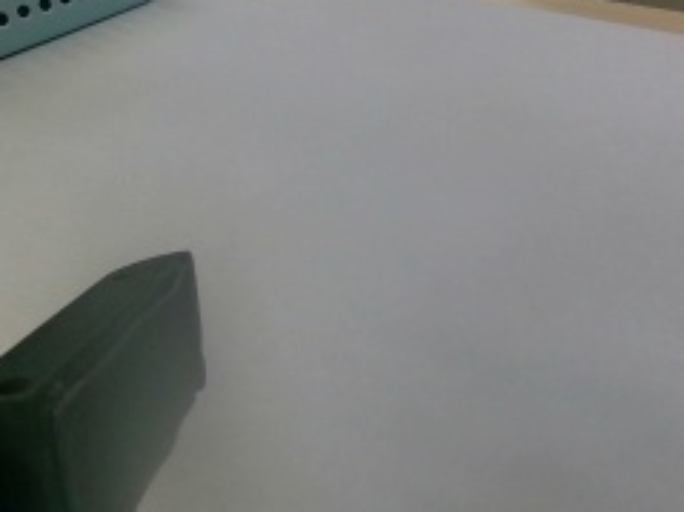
the surface at [573, 167] depth from viewpoint - 27.0 centimetres
distance camera to the surface at [384, 296] - 22.3 centimetres
the surface at [390, 399] camera distance - 19.0 centimetres
more distant of the surface at [410, 150] / the surface at [201, 436] - the surface at [410, 150]
